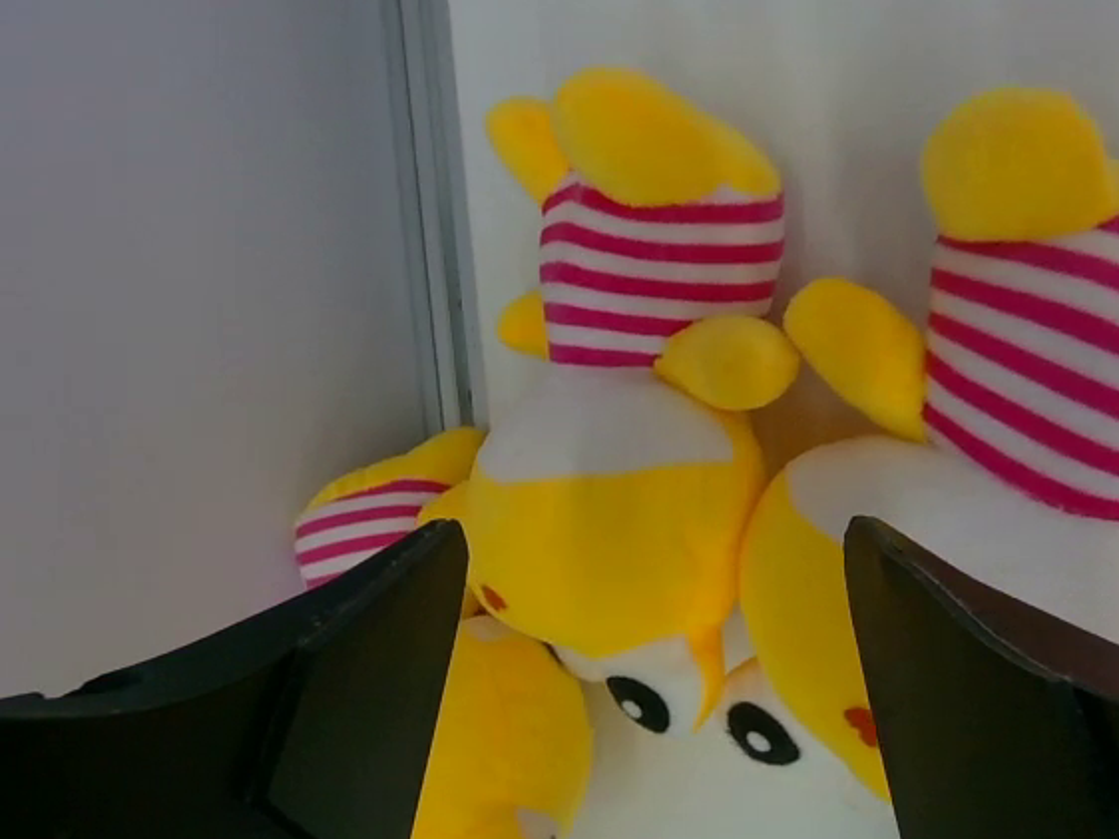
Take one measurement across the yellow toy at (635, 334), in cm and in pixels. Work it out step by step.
Actual size ≈ 17.1 cm
Opposite edges: (604, 681), (658, 86)
Size in pixels = √((658 - 604)² + (681 - 86)²) = 597 px
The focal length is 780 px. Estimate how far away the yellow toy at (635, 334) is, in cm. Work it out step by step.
Distance from the camera = focal length × actual size / size in pixels = 780 × 17.1 / 597 = 22.3 cm
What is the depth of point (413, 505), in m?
0.312
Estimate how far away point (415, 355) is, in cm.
37.2
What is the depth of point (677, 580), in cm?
21.8
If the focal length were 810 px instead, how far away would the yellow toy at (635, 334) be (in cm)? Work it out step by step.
Distance from the camera = focal length × actual size / size in pixels = 810 × 17.1 / 597 = 23.2 cm
